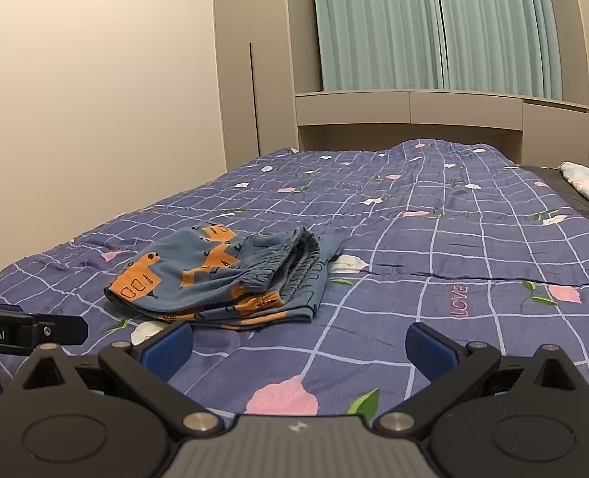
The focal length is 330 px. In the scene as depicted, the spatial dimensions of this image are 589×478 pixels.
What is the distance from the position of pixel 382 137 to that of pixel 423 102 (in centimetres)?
36.3

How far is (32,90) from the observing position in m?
0.960

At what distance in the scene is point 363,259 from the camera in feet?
1.234

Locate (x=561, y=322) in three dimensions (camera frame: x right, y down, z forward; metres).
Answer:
(0.219, 0.068, 0.203)

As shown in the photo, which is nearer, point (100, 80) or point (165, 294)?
point (165, 294)

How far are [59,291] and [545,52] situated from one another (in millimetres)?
2732

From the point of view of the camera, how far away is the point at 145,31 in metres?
1.438

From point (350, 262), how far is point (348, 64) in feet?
7.318

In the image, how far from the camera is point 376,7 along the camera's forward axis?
1.920 metres

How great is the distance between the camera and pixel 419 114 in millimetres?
1710

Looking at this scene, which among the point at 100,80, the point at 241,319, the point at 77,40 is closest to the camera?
the point at 241,319

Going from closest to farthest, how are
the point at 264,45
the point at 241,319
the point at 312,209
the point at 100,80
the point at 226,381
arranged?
the point at 226,381
the point at 241,319
the point at 312,209
the point at 100,80
the point at 264,45

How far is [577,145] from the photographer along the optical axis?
1355 mm

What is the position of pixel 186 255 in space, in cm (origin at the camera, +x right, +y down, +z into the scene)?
(-12.8, 1.9, 38.3)

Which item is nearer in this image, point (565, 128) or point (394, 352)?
point (394, 352)

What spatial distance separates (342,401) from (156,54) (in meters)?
1.961

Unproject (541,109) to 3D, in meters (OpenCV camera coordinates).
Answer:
(1.388, -0.742, 1.393)

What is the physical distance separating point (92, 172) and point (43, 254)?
983mm

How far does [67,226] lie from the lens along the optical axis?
123.1 cm

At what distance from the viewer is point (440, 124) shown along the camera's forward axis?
5.538 feet

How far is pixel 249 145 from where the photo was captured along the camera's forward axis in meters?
2.166

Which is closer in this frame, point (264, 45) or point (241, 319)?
point (241, 319)

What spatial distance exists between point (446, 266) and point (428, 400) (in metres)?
0.312
